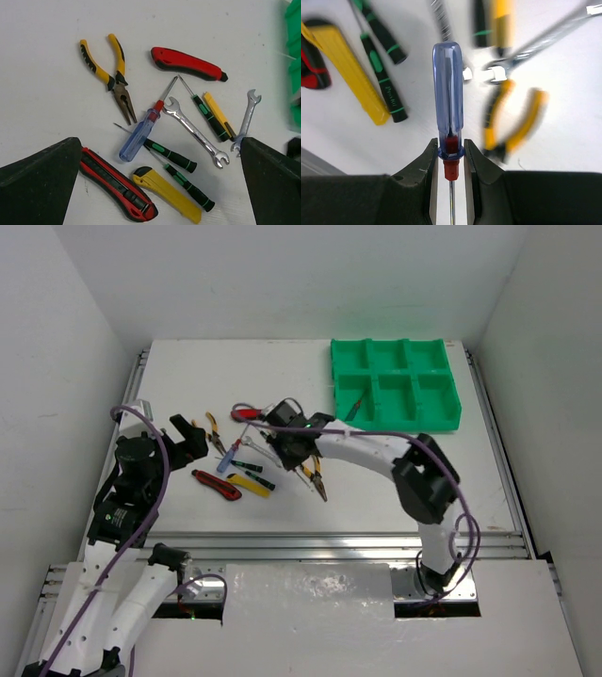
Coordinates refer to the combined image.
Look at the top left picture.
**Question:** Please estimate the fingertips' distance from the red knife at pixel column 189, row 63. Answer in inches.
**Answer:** The red knife at pixel column 189, row 63 is 13.6 inches away.

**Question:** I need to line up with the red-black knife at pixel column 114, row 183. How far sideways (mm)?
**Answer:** About 72 millimeters to the left.

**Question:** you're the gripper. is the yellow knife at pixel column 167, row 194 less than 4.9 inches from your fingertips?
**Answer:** No.

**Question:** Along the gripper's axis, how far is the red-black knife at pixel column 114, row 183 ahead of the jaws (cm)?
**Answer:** About 7.7 centimeters along the axis.

